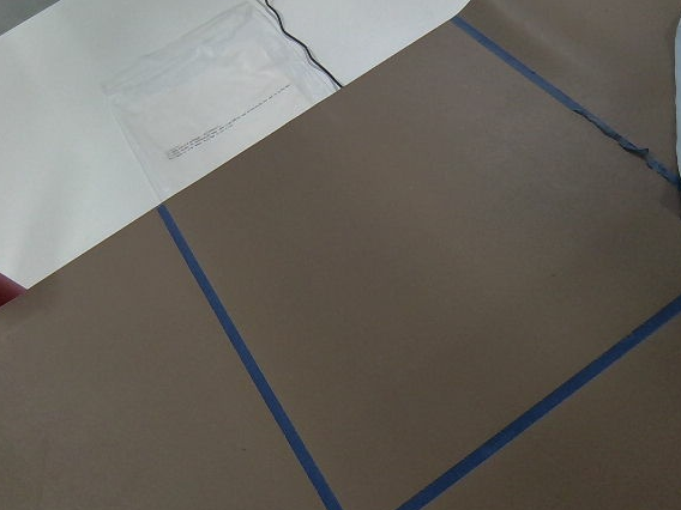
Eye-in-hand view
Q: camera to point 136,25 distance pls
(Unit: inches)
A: 37.9
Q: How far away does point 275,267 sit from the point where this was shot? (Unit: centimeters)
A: 54.0
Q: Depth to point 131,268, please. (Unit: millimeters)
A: 577
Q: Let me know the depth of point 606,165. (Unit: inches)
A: 20.3
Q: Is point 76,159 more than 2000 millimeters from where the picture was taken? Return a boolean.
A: false
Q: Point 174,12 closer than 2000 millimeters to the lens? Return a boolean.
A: true
